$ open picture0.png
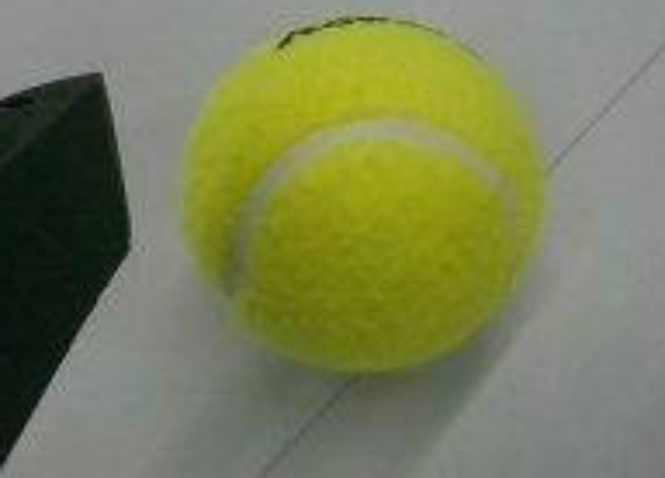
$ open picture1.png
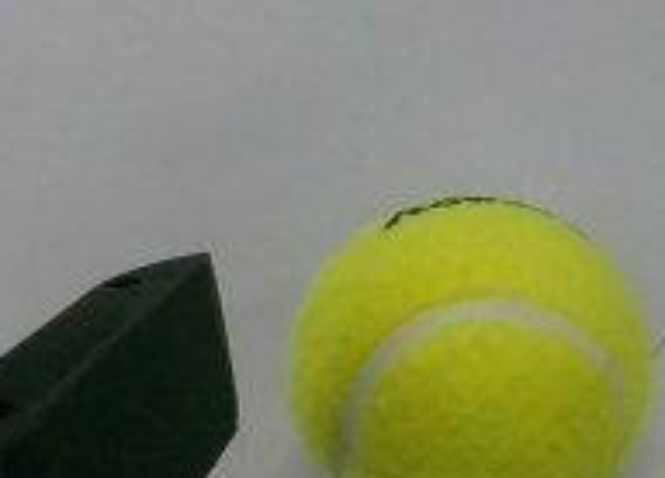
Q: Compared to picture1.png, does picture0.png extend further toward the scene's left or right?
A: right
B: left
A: A
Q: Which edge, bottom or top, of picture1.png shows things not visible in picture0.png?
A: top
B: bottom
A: A
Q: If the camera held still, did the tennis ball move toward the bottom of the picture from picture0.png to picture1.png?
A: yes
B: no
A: A
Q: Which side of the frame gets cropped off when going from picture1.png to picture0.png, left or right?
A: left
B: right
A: A
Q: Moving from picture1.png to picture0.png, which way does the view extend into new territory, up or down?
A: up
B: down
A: B
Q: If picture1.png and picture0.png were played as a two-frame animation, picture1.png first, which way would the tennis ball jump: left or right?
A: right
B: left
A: B
